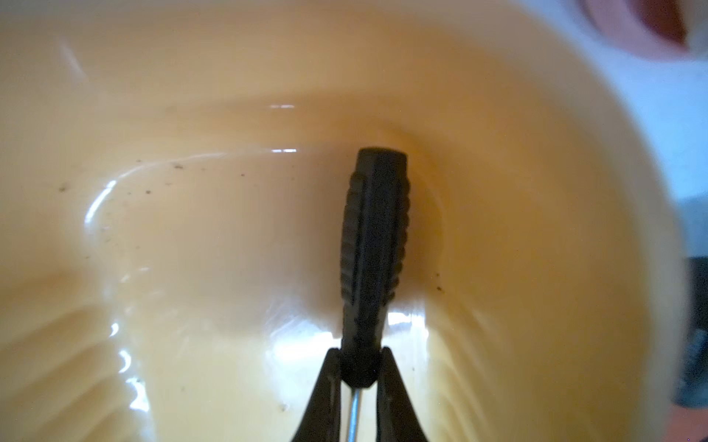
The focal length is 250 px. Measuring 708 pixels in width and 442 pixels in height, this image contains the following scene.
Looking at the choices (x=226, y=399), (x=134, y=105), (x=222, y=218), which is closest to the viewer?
(x=134, y=105)

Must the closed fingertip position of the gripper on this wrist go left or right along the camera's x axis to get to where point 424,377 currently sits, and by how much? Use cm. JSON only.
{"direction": "right", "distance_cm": 3.2}

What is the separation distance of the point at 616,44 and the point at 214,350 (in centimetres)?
18.7

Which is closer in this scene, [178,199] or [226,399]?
[178,199]

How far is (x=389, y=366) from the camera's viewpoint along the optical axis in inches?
3.17

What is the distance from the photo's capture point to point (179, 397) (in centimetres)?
11.2

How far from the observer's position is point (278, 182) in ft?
0.297

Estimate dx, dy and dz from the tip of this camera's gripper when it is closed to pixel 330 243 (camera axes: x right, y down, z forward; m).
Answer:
(-0.010, -0.042, 0.003)

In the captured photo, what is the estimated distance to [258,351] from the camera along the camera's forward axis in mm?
108

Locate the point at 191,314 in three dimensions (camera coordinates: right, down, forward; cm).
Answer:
(-6.7, 3.6, 10.2)

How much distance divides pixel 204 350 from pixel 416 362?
3.64 inches

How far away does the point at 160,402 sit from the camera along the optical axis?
11.1cm

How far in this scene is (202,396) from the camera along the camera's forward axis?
0.113 meters

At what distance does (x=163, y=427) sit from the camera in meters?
0.115

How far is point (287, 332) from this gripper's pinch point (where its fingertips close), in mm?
31

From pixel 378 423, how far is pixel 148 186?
99mm

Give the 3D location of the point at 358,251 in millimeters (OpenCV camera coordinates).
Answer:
(1, 8, 71)

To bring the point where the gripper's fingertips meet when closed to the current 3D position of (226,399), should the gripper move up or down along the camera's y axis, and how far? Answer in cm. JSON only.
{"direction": "down", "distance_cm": 2.7}

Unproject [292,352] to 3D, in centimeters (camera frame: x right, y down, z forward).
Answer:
(-2.6, 5.4, 10.8)

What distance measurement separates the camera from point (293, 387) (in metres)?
0.112

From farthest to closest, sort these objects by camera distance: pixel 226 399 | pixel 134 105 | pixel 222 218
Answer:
pixel 226 399 → pixel 222 218 → pixel 134 105

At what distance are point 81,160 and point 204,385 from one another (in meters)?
0.095

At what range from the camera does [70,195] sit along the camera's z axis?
0.256 ft

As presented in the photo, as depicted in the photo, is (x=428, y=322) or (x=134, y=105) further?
(x=428, y=322)

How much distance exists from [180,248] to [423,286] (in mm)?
95

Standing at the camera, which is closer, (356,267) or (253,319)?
(356,267)

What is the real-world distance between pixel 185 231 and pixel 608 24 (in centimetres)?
16.0
